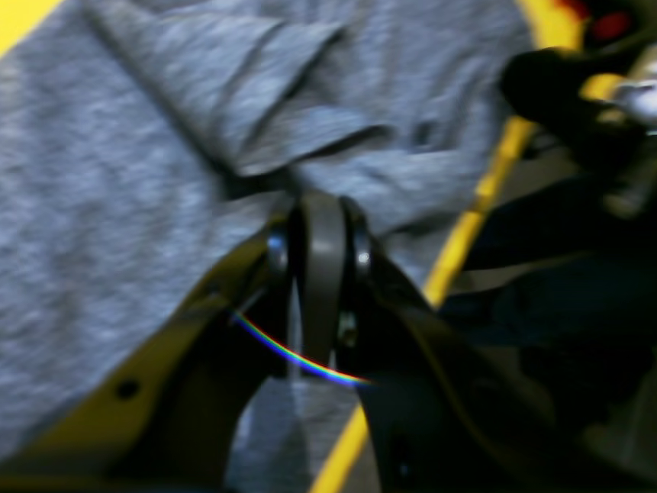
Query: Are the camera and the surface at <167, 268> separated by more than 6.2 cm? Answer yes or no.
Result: yes
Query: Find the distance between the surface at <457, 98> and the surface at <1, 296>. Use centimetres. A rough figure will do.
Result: 26
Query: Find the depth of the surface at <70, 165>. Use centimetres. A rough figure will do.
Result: 13
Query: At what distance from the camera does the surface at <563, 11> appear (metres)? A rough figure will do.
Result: 0.38
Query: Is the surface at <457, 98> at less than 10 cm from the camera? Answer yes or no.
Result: no
